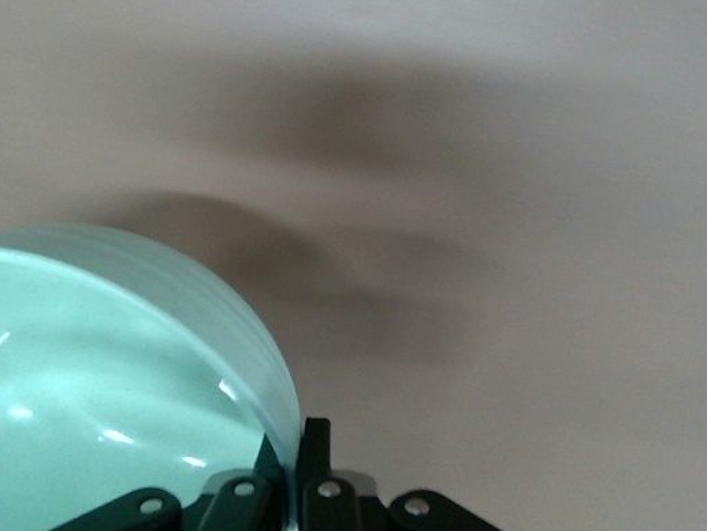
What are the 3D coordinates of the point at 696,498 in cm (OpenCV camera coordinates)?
(15.7, 10.7, 24.7)

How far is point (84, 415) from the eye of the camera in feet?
0.587

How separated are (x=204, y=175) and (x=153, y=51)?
47 mm

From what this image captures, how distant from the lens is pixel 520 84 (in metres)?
0.182

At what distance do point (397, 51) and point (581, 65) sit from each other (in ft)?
0.204

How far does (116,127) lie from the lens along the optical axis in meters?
0.195

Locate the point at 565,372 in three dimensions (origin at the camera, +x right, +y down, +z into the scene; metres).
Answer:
(0.089, 0.045, 0.225)

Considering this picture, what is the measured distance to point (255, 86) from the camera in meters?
0.187

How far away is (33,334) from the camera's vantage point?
0.166m

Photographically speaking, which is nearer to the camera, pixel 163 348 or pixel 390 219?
pixel 163 348

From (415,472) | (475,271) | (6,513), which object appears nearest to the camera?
(6,513)

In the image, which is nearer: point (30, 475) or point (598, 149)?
point (30, 475)

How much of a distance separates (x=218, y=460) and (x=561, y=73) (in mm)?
179

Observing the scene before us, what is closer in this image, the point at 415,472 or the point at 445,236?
the point at 445,236

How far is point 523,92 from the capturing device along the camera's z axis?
0.183m

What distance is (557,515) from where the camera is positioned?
256mm

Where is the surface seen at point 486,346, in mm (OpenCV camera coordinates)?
(55, 34, 222)

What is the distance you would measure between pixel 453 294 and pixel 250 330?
3.90 inches

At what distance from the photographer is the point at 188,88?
0.618 feet

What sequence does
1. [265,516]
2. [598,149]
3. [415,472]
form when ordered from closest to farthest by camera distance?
[265,516] → [598,149] → [415,472]

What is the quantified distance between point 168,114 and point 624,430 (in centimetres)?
23.0

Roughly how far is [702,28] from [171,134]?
18.5 centimetres

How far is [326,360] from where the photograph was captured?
23.0 centimetres
